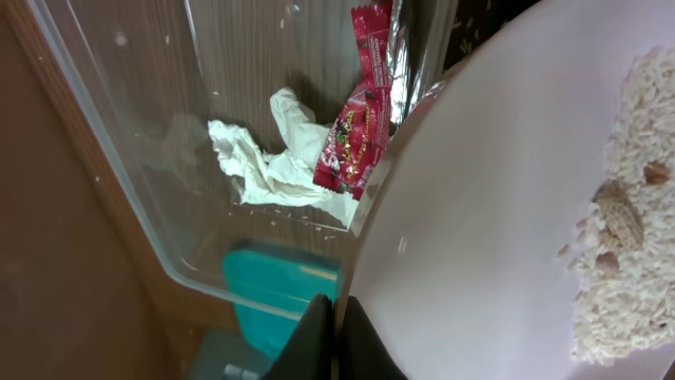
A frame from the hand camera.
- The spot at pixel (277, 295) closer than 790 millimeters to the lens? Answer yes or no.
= yes
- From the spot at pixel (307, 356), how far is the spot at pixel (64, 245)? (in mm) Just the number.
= 472
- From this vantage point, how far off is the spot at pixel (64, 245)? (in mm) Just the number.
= 407
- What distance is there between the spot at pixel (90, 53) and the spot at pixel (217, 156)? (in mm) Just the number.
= 151
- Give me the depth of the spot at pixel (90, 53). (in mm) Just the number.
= 183
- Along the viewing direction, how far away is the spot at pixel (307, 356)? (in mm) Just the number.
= 62
